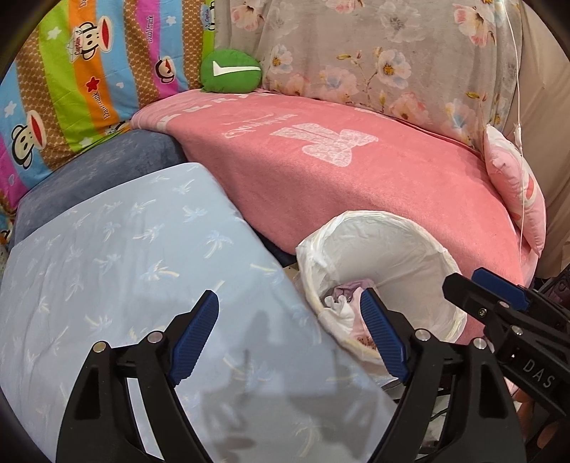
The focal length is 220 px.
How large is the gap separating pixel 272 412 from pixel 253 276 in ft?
0.526

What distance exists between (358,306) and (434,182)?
324 mm

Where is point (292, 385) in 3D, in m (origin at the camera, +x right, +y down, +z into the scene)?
(0.003, 0.146, 0.173)

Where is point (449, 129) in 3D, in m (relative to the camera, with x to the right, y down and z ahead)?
(0.662, -0.432, 0.655)

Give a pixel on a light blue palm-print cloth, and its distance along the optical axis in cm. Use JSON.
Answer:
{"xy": [125, 271], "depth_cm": 24.2}

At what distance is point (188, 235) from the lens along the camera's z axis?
0.993 ft

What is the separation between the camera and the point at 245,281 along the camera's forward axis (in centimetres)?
25.7

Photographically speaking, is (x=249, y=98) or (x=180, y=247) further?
(x=249, y=98)

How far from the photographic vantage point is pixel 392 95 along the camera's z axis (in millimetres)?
727

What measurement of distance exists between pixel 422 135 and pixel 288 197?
0.622m

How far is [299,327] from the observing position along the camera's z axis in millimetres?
219

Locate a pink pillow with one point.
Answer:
(517, 192)

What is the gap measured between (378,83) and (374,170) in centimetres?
63.5

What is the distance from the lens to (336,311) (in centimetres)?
37.5

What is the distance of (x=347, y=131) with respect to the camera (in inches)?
22.54

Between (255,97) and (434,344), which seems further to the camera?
(255,97)

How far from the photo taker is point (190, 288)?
0.241 meters

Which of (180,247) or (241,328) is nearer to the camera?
(241,328)

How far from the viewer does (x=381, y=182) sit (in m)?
0.382

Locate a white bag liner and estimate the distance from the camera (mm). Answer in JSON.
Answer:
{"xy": [388, 242], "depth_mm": 371}
